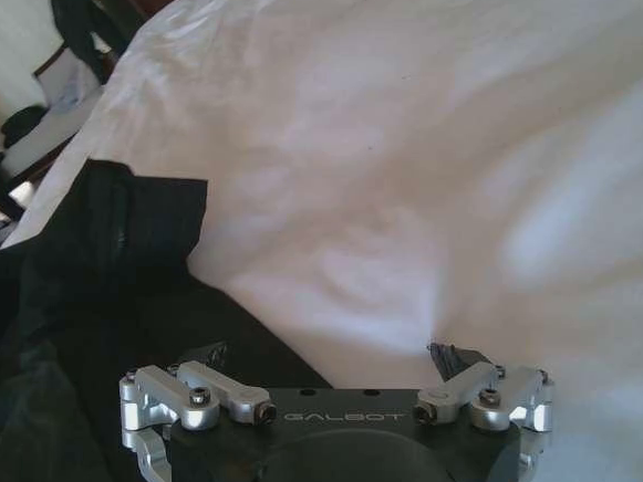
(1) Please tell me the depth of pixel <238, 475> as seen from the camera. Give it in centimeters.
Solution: 9.7 centimeters
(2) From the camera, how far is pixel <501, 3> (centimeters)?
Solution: 34.0 centimeters
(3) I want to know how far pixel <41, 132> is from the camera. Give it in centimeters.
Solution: 299.3 centimeters
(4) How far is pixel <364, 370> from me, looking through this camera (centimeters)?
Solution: 21.7 centimeters
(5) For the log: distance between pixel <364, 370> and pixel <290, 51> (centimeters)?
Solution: 43.0 centimeters
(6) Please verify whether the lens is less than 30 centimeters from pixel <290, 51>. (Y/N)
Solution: N
